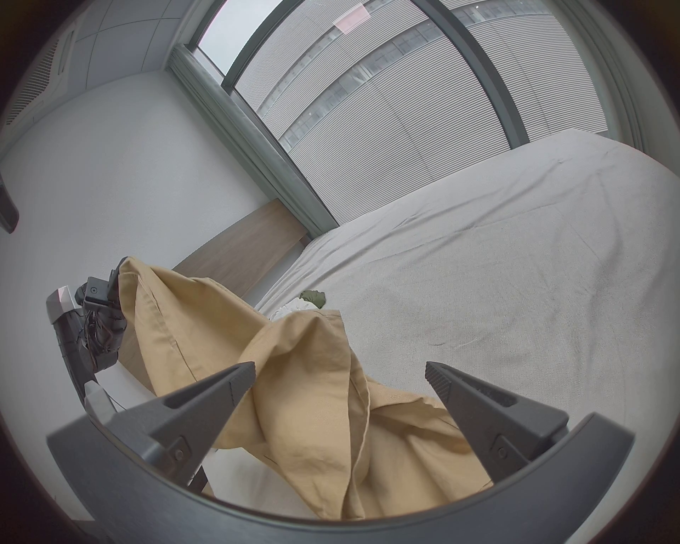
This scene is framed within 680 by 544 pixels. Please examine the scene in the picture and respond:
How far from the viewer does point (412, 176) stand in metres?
1.045

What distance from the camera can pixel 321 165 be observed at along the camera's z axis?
1.238 metres

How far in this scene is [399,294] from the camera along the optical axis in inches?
15.46

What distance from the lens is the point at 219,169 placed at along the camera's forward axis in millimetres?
1147

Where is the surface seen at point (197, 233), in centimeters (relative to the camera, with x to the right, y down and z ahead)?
(-88.4, -24.7, 95.1)

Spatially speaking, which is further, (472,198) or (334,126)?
(334,126)

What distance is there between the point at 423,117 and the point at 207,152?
1547 millimetres

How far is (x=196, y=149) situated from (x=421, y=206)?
1.607 m

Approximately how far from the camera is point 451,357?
218 mm

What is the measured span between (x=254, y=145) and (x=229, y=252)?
2.673 feet

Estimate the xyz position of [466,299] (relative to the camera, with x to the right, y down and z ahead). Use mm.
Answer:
(214, 44, 270)

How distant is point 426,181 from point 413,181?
8.0 cm

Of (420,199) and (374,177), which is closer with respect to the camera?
(420,199)

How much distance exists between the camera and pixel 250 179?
4.420 ft

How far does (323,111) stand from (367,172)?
52.2cm

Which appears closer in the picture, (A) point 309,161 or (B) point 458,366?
(B) point 458,366

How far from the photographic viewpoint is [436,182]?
2.782 feet

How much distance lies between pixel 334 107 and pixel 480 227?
1193 mm

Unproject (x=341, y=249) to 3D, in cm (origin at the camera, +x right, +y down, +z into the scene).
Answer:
(1.0, -11.6, 88.8)

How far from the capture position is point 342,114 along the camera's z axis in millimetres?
961

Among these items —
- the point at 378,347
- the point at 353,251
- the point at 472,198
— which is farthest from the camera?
the point at 353,251

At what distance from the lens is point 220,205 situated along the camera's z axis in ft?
3.635

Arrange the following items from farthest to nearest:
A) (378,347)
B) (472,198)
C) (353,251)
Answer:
1. (353,251)
2. (472,198)
3. (378,347)
